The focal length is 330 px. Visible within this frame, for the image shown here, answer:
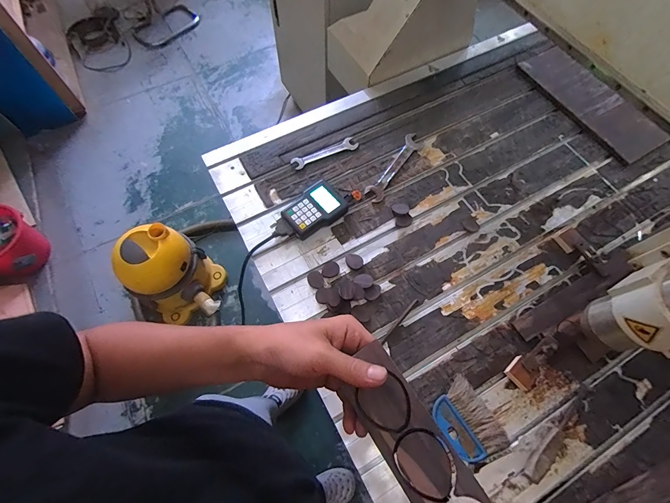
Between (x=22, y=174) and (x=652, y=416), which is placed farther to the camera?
(x=22, y=174)

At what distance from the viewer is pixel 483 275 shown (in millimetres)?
788

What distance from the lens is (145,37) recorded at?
223.6cm

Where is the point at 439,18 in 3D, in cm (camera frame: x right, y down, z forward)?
(30.0, -67.2, 95.9)

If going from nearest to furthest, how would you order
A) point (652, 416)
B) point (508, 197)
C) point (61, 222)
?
point (652, 416)
point (508, 197)
point (61, 222)

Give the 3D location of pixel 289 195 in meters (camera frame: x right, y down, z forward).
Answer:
(-0.120, -0.148, 0.872)

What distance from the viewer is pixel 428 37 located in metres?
1.007

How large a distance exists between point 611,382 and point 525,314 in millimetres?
205

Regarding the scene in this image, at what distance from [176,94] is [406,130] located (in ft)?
5.659

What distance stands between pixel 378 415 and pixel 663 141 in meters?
1.201

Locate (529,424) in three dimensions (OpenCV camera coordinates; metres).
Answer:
(0.389, 0.345, 0.664)

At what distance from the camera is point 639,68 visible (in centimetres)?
57.4

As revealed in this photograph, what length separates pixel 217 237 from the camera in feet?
5.386

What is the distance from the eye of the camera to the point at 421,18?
926mm

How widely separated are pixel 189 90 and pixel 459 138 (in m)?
1.789

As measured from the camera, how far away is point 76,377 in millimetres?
308

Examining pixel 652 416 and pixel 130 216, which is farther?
pixel 130 216

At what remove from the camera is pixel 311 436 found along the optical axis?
1316mm

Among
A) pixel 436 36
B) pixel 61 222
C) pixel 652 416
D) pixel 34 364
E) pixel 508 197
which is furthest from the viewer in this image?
pixel 61 222

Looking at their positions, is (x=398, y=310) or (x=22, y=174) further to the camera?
(x=22, y=174)

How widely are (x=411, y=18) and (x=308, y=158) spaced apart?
0.472m

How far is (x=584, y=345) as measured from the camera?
70.6 cm

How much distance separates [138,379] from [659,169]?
1293 millimetres
